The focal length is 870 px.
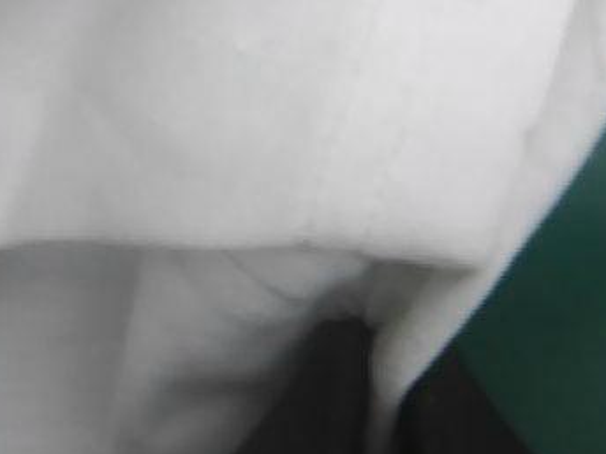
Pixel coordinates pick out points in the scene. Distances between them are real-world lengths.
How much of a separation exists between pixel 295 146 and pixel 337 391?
0.091 feet

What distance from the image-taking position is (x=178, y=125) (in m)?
0.101

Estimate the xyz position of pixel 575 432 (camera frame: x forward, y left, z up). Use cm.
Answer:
(11.5, -3.6, -2.7)

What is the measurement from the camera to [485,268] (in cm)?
10.5

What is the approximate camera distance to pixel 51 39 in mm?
106

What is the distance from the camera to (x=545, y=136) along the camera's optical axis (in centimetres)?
10.1

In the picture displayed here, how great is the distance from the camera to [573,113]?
10.0 cm

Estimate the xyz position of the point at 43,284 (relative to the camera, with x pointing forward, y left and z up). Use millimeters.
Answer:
(118, 34, -7)

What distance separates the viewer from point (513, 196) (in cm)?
10.2

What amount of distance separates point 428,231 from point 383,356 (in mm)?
18

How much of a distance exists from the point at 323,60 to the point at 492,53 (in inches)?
0.78

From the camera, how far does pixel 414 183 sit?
100mm

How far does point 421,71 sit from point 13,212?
0.053 meters

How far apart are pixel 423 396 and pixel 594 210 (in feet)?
0.101

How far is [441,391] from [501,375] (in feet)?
0.060

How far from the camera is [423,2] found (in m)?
0.097

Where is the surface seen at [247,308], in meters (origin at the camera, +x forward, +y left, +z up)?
(0.112, 0.007, -0.010)

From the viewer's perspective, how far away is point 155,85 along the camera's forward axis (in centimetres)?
10.1
